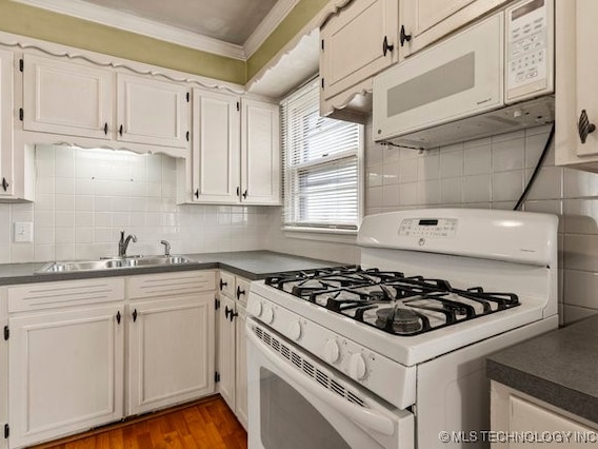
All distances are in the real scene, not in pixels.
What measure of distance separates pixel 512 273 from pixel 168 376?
1.91m

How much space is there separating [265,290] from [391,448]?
68 centimetres

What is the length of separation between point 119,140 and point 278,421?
1.88 meters

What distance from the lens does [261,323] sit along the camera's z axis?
1.30 meters

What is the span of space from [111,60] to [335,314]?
2170 mm

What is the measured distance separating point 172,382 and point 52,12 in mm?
2331

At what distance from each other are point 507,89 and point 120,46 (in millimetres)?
2287

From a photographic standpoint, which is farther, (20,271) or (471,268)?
(20,271)

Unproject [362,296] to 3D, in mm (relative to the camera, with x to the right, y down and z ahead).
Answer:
(197, 224, 1079)

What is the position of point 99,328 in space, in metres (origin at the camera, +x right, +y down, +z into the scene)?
(-1.10, 0.57, 1.89)

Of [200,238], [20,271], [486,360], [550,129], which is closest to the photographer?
[486,360]

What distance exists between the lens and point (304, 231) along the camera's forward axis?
248 cm

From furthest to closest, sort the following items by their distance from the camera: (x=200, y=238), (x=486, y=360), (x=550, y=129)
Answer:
(x=200, y=238)
(x=550, y=129)
(x=486, y=360)

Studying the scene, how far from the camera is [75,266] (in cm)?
223

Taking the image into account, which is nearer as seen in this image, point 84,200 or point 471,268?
point 471,268

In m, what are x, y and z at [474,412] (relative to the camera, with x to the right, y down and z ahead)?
(0.41, 0.44, 0.82)

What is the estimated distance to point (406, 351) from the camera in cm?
69

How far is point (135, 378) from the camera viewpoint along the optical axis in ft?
6.51

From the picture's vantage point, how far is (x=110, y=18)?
2.20 meters

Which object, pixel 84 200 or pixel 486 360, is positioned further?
pixel 84 200

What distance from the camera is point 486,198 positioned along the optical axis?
136 cm

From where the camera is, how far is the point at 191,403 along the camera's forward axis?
2.18 metres

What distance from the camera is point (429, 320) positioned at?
828 millimetres
